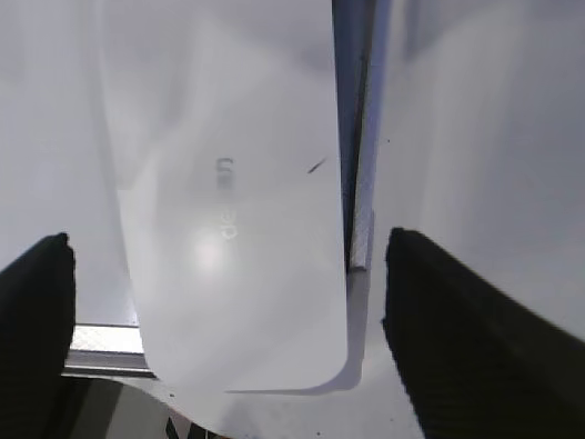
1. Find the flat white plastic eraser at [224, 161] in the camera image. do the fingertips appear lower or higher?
The fingertips are lower in the camera image.
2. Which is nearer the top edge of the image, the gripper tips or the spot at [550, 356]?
The gripper tips are closer to the top edge than the spot at [550, 356].
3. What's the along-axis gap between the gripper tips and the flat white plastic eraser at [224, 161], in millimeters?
About 40 millimeters along the axis.
